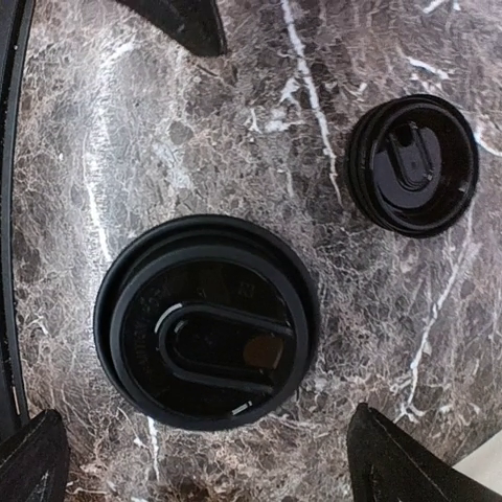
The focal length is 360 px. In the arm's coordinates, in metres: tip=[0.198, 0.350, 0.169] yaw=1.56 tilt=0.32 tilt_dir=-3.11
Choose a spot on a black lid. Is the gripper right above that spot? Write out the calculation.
Black lid: pixel (208, 319)
Where the gripper would land: (210, 386)
Error right in the picture ≈ 0.000 m
Error up in the picture ≈ 0.024 m
Picture right, in the arm's axes = (cos(yaw), sin(yaw)) = (cos(1.56), sin(1.56)) = (0.011, 1.000)
Picture up, in the arm's axes = (-sin(yaw), cos(yaw)) = (-1.000, 0.011)
Move = error right × picture right + error up × picture up = 0.000 × (0.011, 1.000) + 0.024 × (-1.000, 0.011) = (-0.024, 0.000) m
Target = tip + move = (0.198, 0.350) + (-0.024, 0.000) = (0.174, 0.350) m
Length of the move = √((-0.024)² + 0.000²) = 0.024 m
Lined up (within 0.02 m)? 0.024 ≥ 0.02, so no
